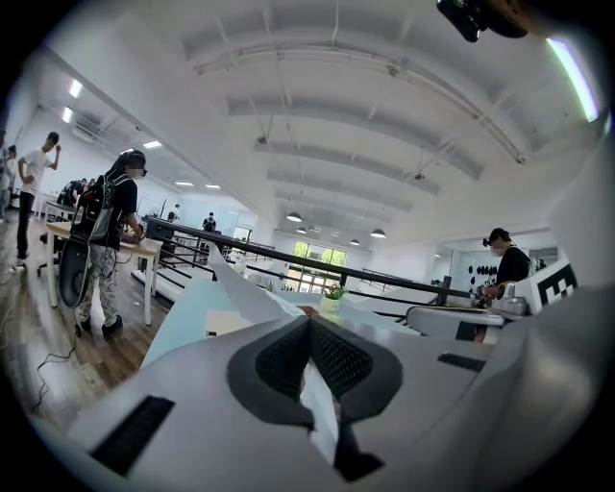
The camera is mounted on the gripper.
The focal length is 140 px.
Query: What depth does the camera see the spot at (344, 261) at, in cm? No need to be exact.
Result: 693 cm
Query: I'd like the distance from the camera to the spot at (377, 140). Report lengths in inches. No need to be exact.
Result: 102 in
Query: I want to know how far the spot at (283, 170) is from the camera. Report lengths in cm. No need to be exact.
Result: 484 cm
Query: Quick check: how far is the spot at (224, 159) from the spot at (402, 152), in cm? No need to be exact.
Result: 418 cm
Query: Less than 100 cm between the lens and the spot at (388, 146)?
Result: no
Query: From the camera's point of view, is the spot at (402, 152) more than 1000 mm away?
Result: yes
